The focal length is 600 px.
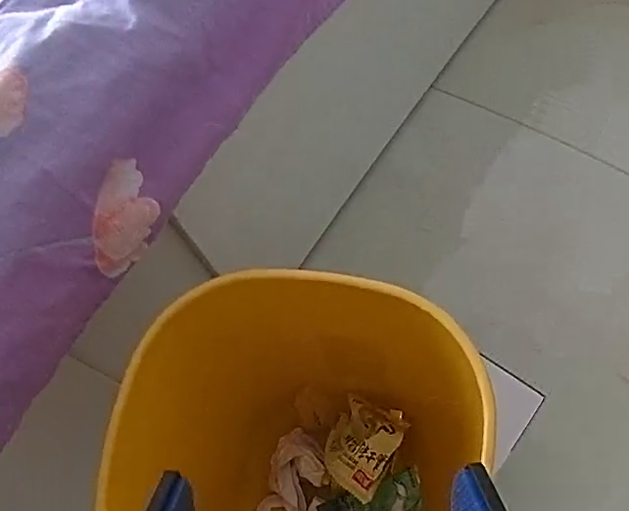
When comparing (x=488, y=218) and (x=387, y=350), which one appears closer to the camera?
(x=387, y=350)

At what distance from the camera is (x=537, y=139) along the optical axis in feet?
2.639

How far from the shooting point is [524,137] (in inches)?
31.90

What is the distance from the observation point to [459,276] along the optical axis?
73.3 cm

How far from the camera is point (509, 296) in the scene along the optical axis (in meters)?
0.709

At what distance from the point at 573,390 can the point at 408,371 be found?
0.343 m

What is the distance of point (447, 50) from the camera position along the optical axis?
864mm

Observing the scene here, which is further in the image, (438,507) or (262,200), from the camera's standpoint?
(262,200)

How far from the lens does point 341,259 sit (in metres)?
0.774

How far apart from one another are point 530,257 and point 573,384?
0.170m

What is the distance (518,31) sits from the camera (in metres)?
0.905

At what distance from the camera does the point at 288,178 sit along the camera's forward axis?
2.176 ft

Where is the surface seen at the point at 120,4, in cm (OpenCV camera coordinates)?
(-12.5, -16.6, 35.5)

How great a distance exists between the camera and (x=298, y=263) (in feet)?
2.509

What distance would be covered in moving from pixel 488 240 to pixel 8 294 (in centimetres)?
58.6

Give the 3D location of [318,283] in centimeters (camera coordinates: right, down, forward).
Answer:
(0.3, 1.6, 34.4)

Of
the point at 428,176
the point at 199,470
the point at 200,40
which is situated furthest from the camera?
the point at 428,176

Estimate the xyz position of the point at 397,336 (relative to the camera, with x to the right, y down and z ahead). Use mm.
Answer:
(51, 50, 368)

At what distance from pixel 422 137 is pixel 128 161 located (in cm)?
55.5

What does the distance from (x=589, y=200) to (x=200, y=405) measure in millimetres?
588

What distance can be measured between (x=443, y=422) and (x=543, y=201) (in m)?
0.463

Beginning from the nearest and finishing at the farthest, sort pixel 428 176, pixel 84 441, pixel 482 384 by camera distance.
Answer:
pixel 482 384, pixel 84 441, pixel 428 176

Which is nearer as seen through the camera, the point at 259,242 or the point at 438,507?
the point at 438,507
